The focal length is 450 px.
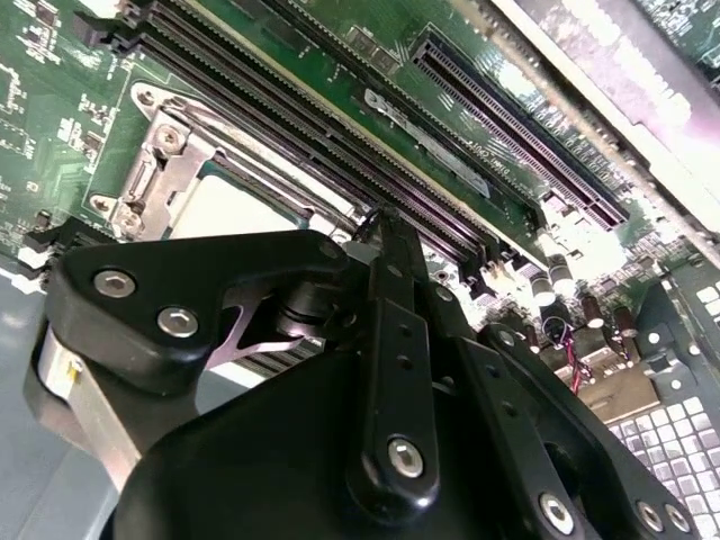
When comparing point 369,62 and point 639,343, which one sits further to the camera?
point 639,343

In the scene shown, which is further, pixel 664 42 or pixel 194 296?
pixel 194 296

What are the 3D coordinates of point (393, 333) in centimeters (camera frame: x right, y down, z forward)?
(0.7, 1.4, 9.1)

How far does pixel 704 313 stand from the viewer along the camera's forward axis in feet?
0.510

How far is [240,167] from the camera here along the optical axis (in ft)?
0.506

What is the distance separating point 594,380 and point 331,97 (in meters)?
0.170

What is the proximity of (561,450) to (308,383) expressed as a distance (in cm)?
5.9

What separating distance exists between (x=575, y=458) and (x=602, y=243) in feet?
0.325

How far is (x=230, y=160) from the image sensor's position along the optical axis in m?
0.153

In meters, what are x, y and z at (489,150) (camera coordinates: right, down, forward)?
(0.043, -0.038, 0.146)

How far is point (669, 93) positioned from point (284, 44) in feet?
0.272

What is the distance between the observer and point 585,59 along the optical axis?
0.197 feet

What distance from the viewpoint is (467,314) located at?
0.654 ft

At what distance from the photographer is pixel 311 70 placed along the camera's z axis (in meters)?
0.109

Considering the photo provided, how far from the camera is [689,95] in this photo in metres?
0.062

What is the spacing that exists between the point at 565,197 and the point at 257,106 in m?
0.108

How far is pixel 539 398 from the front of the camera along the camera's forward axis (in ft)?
0.339

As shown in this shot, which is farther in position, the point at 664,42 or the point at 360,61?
the point at 360,61

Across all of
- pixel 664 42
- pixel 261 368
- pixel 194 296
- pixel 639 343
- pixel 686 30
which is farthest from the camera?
pixel 261 368

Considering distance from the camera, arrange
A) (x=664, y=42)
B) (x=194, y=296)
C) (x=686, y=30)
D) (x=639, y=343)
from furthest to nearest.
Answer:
(x=639, y=343)
(x=686, y=30)
(x=194, y=296)
(x=664, y=42)

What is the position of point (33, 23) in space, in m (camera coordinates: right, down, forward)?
(-0.098, -0.073, 0.133)

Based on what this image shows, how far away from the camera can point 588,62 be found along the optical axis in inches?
2.37
